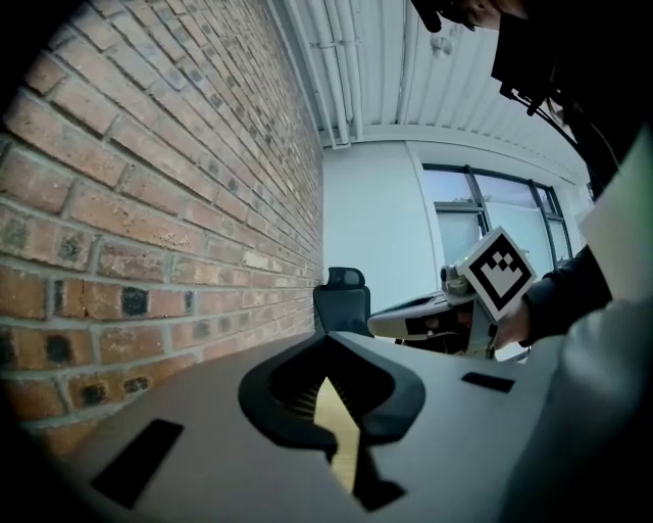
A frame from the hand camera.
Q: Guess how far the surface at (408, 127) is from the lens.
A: 57.7 inches
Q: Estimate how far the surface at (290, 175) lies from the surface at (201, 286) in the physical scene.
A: 26.5 inches
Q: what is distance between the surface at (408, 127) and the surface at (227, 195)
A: 90.7 inches
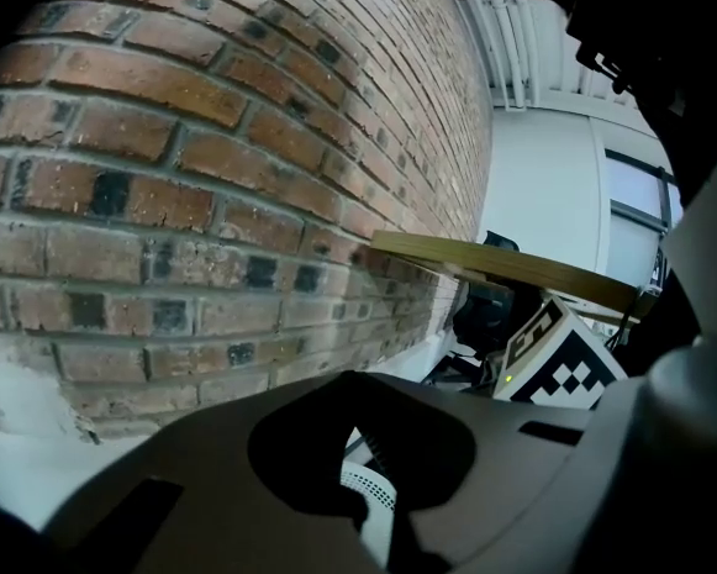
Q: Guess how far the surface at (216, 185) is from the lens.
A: 5.9 inches
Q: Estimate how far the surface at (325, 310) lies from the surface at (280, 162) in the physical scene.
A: 9.7 inches
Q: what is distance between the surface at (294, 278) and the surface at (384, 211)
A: 9.4 inches
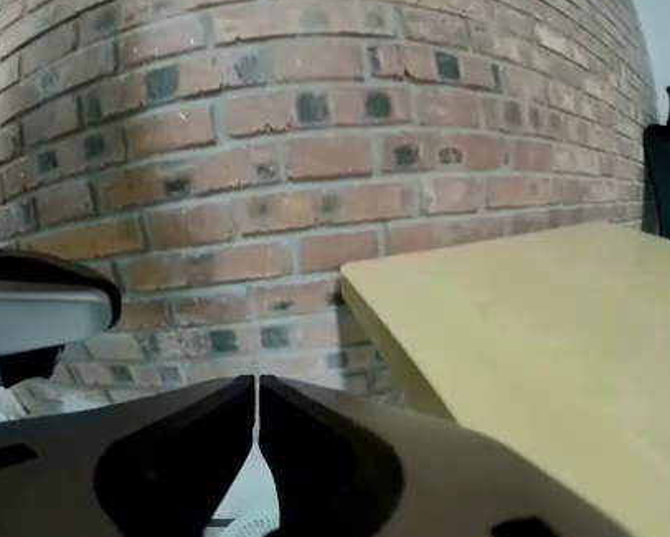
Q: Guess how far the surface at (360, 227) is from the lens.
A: 13.0 inches
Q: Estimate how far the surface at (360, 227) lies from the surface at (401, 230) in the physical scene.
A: 2.4 inches
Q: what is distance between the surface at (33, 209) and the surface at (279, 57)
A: 15.9 inches
